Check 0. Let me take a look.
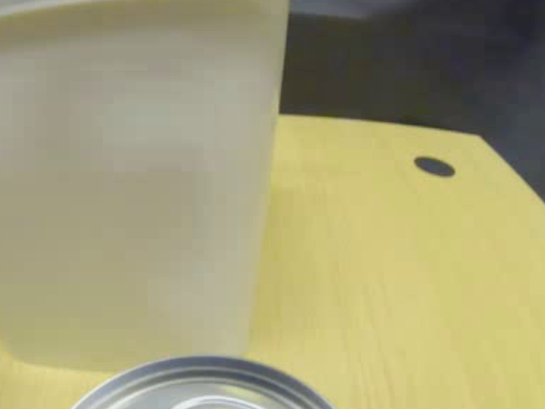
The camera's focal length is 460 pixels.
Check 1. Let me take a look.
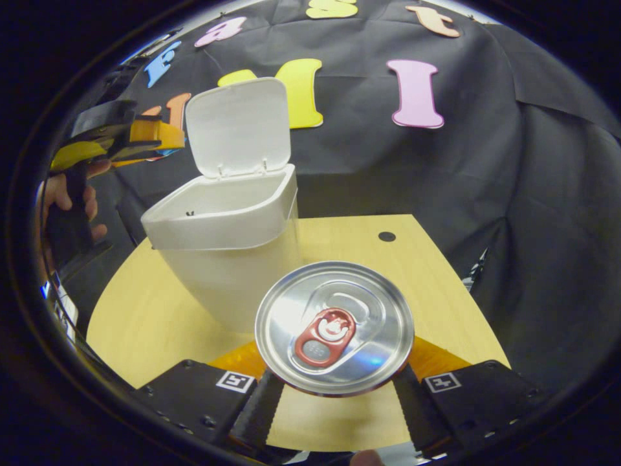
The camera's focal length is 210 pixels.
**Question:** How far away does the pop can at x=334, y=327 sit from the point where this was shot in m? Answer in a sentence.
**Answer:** Its depth is about 0.084 metres.

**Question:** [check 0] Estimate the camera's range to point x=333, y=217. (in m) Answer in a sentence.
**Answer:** Its depth is about 0.439 metres.

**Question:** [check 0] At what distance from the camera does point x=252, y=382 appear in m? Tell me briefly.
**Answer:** Close to 0.096 metres.

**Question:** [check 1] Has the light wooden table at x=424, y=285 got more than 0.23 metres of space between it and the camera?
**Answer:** Yes

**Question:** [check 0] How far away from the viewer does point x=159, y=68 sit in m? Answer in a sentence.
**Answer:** That's 0.152 metres.

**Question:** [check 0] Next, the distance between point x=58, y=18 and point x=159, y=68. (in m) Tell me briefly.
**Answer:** Estimated: 0.043 metres.

